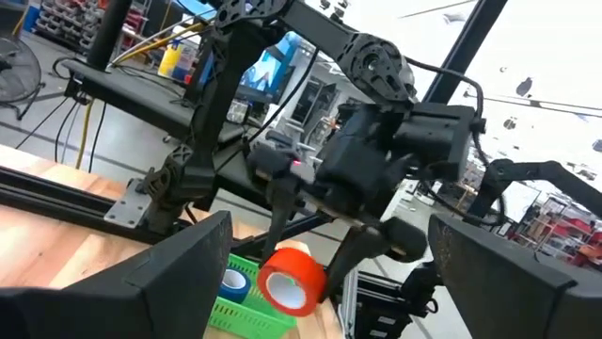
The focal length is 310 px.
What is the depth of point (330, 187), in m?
0.294
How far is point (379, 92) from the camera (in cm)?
31.7
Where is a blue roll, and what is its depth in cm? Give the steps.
Location: (232, 282)
Opposite edges: (229, 299), (241, 271)
Apparent size = sqrt((241 - 229)**2 + (299 - 271)**2) = 30 px
Physical size ~ 5.0 cm
Depth = focal length * physical size / apparent size = 310 * 5.0 / 30 = 51.7 cm
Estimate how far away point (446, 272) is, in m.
0.095
